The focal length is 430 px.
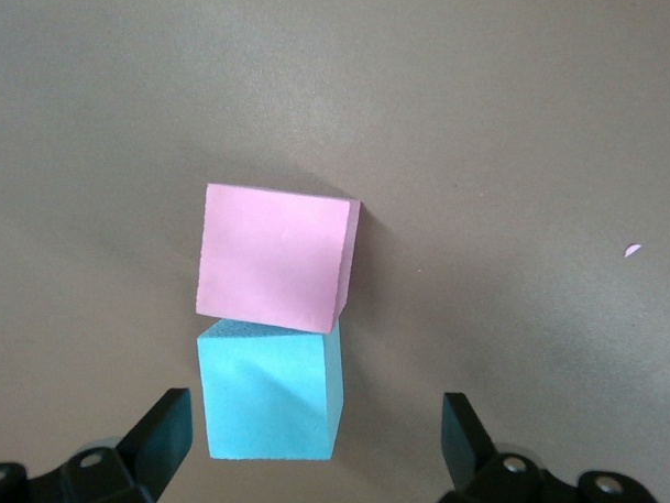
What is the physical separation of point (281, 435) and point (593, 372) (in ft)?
0.573

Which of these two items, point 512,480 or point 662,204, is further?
point 662,204

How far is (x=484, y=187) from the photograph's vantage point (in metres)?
0.229

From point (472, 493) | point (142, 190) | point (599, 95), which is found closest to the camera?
point (472, 493)

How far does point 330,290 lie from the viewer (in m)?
0.186

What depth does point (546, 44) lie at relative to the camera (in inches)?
8.50

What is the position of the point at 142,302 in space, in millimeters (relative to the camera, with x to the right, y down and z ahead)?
(-118, 31, 262)

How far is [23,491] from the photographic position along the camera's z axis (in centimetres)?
9.9

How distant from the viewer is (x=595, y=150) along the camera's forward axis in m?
0.219

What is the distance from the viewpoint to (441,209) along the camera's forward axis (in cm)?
23.3

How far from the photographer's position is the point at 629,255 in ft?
0.734

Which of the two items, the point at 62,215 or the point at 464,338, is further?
the point at 62,215

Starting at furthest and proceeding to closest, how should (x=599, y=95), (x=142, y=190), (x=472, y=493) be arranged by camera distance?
(x=142, y=190) > (x=599, y=95) > (x=472, y=493)

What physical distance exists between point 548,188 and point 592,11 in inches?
3.56

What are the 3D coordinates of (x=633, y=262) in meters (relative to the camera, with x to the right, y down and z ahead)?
(0.160, 0.006, 0.224)

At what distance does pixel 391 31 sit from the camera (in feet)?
0.737

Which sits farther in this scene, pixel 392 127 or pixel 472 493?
pixel 392 127

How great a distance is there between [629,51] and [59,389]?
38.4 cm

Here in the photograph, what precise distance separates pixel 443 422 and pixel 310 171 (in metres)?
0.149

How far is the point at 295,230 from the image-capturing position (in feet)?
0.607

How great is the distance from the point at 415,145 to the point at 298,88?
71mm

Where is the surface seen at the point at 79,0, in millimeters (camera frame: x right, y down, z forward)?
(-144, -142, 243)

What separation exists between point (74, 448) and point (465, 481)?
0.894 feet
